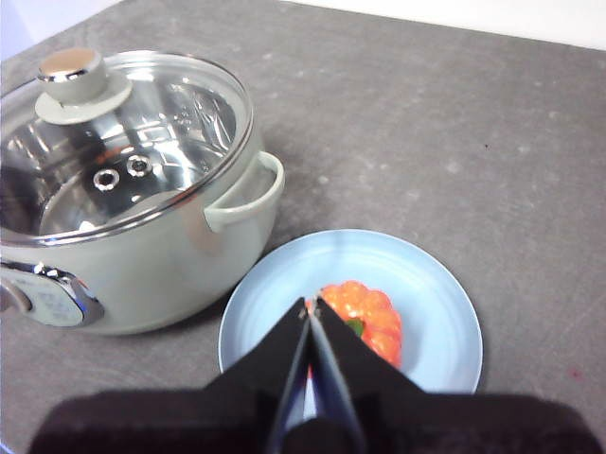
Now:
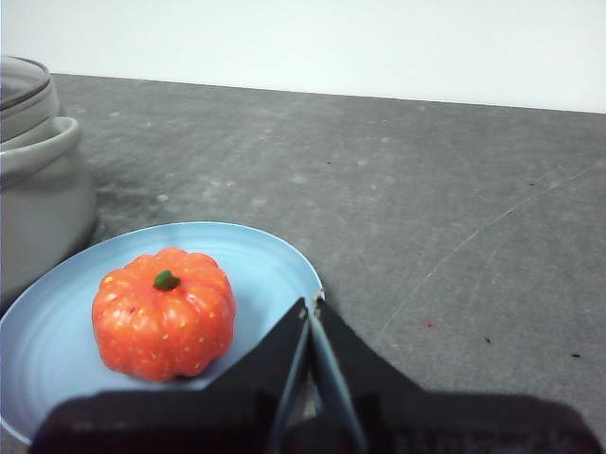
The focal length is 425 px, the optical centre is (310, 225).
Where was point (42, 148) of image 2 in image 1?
[261, 202]
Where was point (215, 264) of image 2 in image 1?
[389, 303]
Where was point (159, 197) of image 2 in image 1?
[320, 178]
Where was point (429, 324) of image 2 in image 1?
[575, 374]
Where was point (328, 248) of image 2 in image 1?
[481, 265]
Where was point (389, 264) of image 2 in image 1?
[543, 295]
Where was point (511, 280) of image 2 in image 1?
out of view
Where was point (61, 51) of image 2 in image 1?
out of view
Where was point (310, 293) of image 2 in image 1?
[464, 323]
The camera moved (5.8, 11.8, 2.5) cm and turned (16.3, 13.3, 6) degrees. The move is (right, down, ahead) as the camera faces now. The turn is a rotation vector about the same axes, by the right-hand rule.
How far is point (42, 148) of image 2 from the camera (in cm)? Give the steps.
In image 1: (261, 202)
Lens distortion: small
Without the rotation = (261, 202) rotated by (-16.3, -13.3, -6) degrees = (157, 339)
Shift in y = 339 − 148 = 191 px
Pixels from centre = 339 − 225 = 114 px
Depth = (focal length × move down − pixels from centre × move ahead) / shift = (425 × 11.8 − 114 × 2.5) / 191 = (5015 − 285) / 191 = 4730 / 191 = 24.8 cm
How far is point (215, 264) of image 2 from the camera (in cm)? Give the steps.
In image 1: (389, 303)
Lens distortion: small
Without the rotation = (389, 303) rotated by (-16.3, -13.3, -6) degrees = (307, 432)
Shift in y = 432 − 264 = 168 px
Pixels from centre = 432 − 225 = 207 px
Depth = (focal length × move down − pixels from centre × move ahead) / shift = (425 × 11.8 − 207 × 2.5) / 168 = (5015 − 517.5) / 168 = 4497.5 / 168 = 26.8 cm
